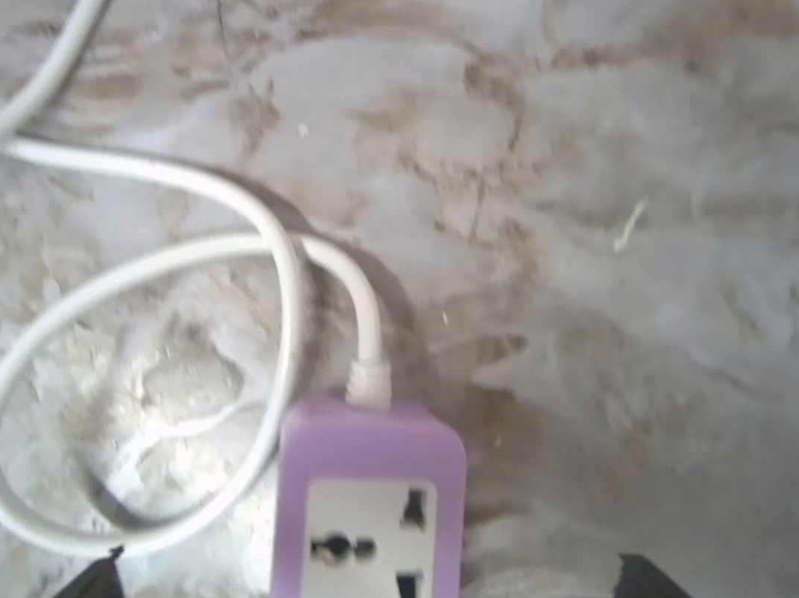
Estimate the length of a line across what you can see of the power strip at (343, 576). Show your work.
Actual size ≈ 4.6 cm
Edges: (272, 572), (459, 584)
Apparent size = √((459 - 272)² + (584 - 572)²) = 187 px
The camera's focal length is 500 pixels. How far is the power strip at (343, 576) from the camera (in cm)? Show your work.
Distance = focal length × actual size / apparent size = 500 × 4.6 / 187 = 12.3 cm
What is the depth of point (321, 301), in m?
0.166
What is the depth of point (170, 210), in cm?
17.3
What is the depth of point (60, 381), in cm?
17.4
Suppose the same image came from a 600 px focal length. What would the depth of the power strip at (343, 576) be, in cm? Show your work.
Distance = focal length × actual size / apparent size = 600 × 4.6 / 187 = 14.8 cm
